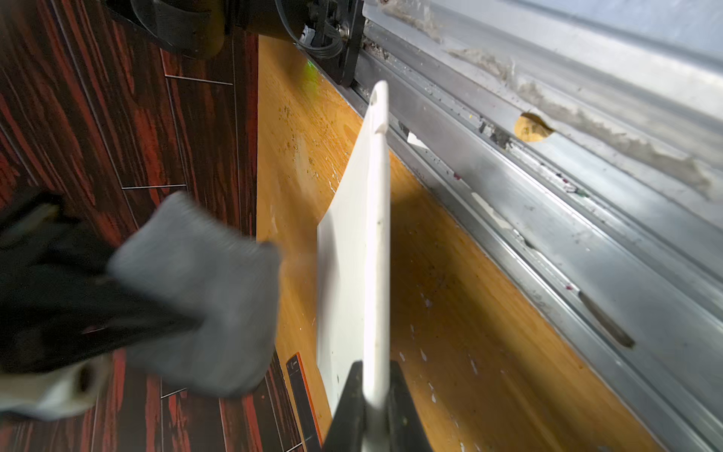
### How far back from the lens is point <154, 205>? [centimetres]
61cm

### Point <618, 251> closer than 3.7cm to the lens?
no

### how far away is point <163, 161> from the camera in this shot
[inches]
22in

